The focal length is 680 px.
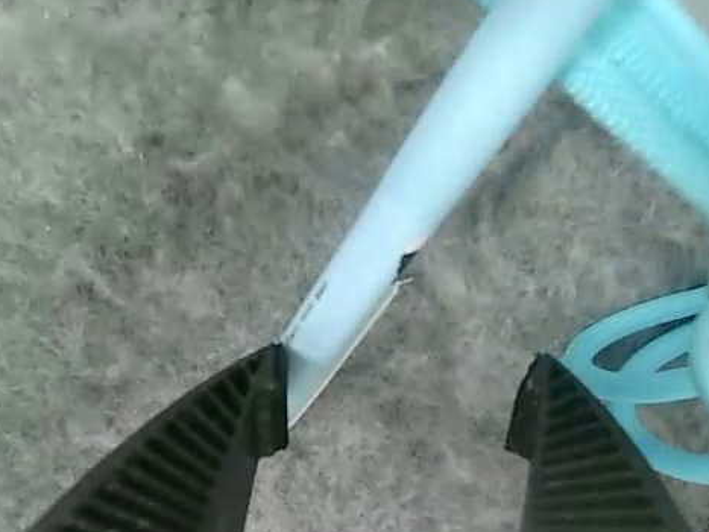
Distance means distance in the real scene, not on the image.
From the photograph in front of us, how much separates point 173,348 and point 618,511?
9.5cm

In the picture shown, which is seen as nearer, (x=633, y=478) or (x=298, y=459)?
(x=633, y=478)

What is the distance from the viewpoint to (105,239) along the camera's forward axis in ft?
0.47

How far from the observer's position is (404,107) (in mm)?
143

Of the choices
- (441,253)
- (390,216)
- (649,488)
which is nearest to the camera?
(649,488)

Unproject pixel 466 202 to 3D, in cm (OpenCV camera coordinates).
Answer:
(2.4, -1.3, 14.6)

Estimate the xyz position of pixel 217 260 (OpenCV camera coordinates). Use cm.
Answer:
(-2.9, -0.1, 14.6)

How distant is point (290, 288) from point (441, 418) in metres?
0.04

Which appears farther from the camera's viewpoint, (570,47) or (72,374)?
(72,374)

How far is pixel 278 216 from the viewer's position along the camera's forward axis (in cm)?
14.5

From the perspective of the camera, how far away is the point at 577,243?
0.488 ft

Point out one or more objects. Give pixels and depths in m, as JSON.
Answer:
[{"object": "light blue pen", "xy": [483, 95], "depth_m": 0.103}]

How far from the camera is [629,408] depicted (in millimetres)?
150

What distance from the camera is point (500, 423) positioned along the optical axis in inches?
6.05

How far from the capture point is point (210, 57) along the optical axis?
14.0 centimetres

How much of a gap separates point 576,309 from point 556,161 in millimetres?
32

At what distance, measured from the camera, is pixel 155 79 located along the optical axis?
0.14m

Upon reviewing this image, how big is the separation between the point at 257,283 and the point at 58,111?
5.4cm
